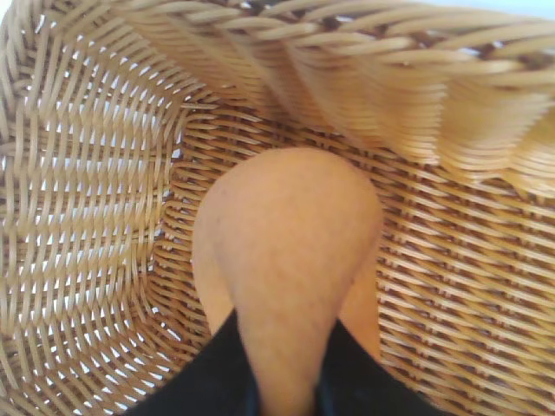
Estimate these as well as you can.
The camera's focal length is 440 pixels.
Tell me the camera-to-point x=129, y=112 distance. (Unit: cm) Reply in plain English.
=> 20 centimetres.
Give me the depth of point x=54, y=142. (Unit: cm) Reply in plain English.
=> 18 centimetres from the camera.
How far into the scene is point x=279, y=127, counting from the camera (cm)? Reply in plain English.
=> Point x=279, y=127 sits about 20 centimetres away.
